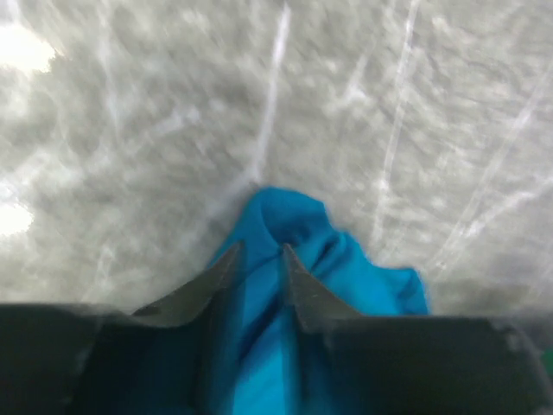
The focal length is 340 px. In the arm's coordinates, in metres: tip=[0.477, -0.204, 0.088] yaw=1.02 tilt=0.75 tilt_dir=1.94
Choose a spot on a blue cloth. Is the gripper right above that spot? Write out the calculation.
Blue cloth: pixel (279, 216)
Going straight down, the gripper lands at: (211, 207)
Gap right in the image ~ 0.043 m
Gap up in the image ~ -0.010 m
Image right, in the arm's axes = (cos(yaw), sin(yaw)) = (cos(1.02), sin(1.02)) = (0.523, 0.852)
Image up, in the arm's axes = (-sin(yaw), cos(yaw)) = (-0.852, 0.523)
Move = gap right * image right + gap up * image up = 0.043 * (0.523, 0.852) + (-0.010) * (-0.852, 0.523) = (0.031, 0.031) m
New position = tip + move = (0.477, -0.204) + (0.031, 0.031) = (0.508, -0.173) m
Distance to move = sqrt(0.031**2 + 0.031**2) = 0.044 m
Lined up (within 0.02 m)? 0.044 >= 0.02, so no
